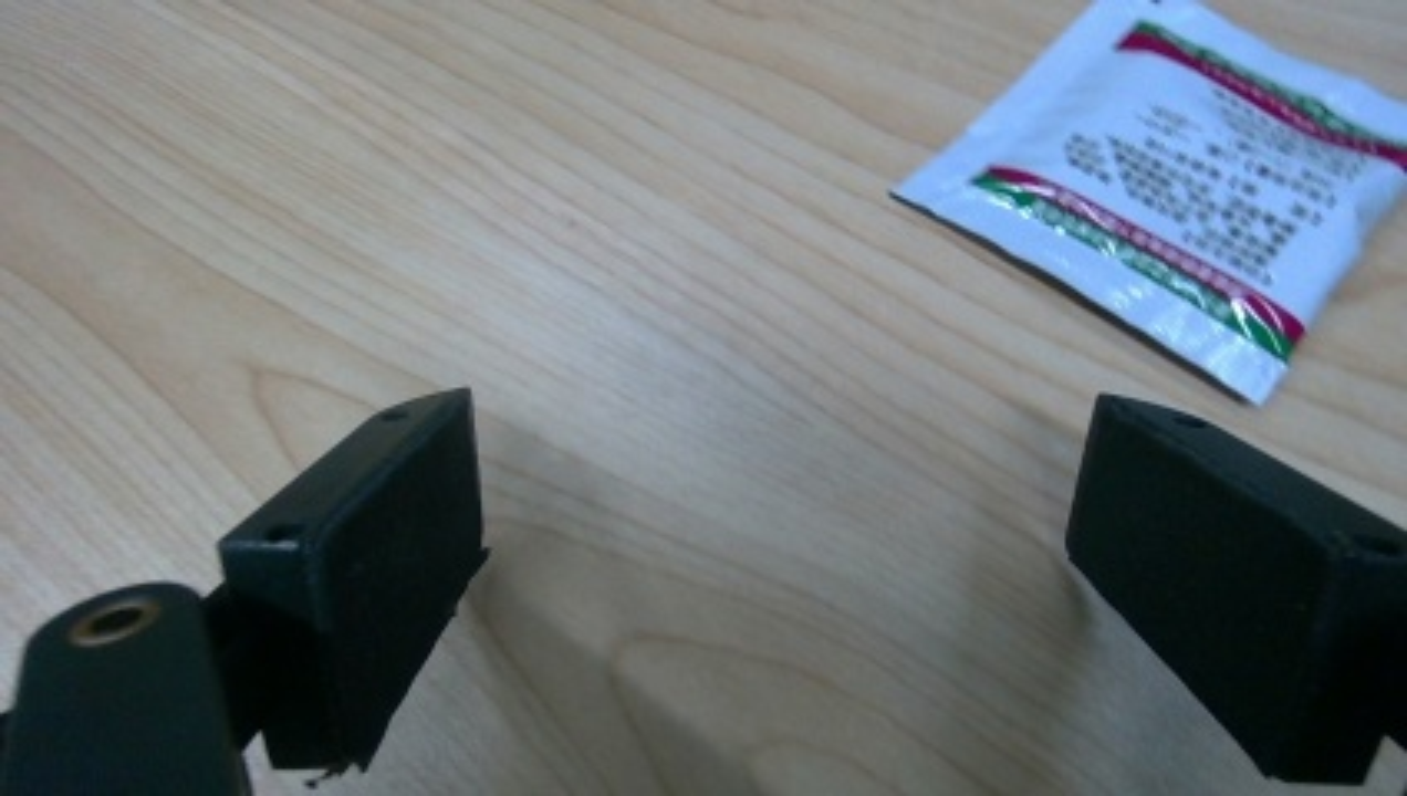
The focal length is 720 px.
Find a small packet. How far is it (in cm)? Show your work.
Location: (1179, 167)
Opposite edges: (1022, 77), (1350, 266)
Size in the image = √((1350 − 1022)² + (266 − 77)²) = 379 px
True size ≈ 6.9 cm
Depth = focal length × true size ÷ size in the image = 720 × 6.9 ÷ 379 = 13.1 cm
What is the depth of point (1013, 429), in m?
0.113
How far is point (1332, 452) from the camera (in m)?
0.111
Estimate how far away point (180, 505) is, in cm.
10.8
